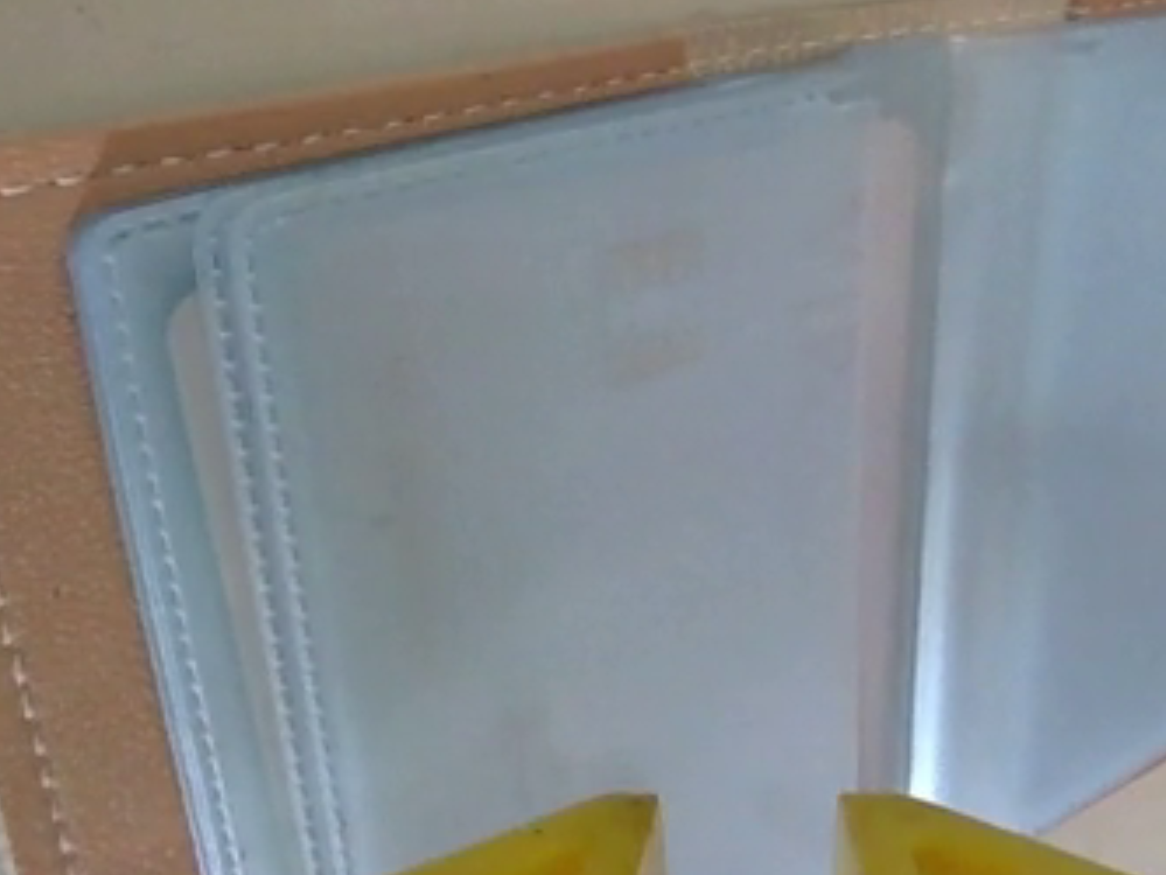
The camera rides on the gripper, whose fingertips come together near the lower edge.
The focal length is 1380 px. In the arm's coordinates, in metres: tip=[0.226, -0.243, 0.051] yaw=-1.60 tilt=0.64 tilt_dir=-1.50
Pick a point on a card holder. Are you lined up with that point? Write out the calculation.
Card holder: pixel (751, 421)
Where the gripper would land if it went straight down: (552, 677)
Gap right in the picture ≈ 0.020 m
Gap up in the picture ≈ 0.018 m
Picture right, in the arm's axes = (cos(yaw), sin(yaw)) = (cos(-1.60), sin(-1.60)) = (-0.029, -1.000)
Picture up, in the arm's axes = (-sin(yaw), cos(yaw)) = (1.000, -0.029)
Move = gap right · picture right + gap up · picture up = 0.020 · (-0.029, -1.000) + 0.018 · (1.000, -0.029) = (0.017, -0.021) m
New position = tip + move = (0.226, -0.243) + (0.017, -0.021) = (0.243, -0.264) m
Length of the move = √(0.017² + (-0.021)²) = 0.027 m
Lined up (within 0.02 m)? 0.027 ≥ 0.02, so no
